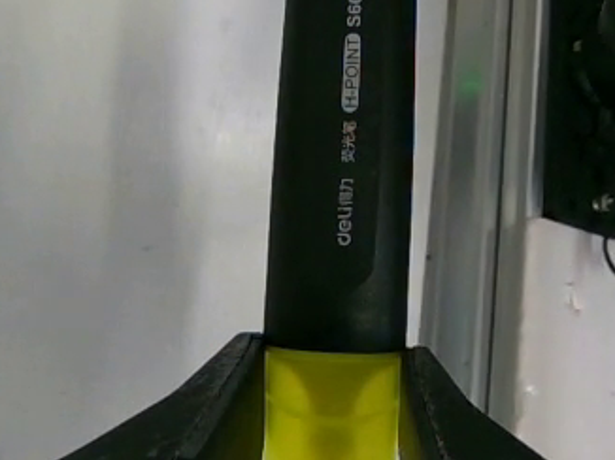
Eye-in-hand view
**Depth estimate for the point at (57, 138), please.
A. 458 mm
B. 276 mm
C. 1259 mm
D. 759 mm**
B

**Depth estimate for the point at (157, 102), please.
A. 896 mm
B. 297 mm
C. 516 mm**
B

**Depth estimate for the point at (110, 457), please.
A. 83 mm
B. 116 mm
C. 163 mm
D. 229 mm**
A

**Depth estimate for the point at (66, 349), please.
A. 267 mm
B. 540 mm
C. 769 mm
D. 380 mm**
A

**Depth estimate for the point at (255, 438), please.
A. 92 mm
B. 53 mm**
A

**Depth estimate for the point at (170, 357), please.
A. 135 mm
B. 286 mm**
B

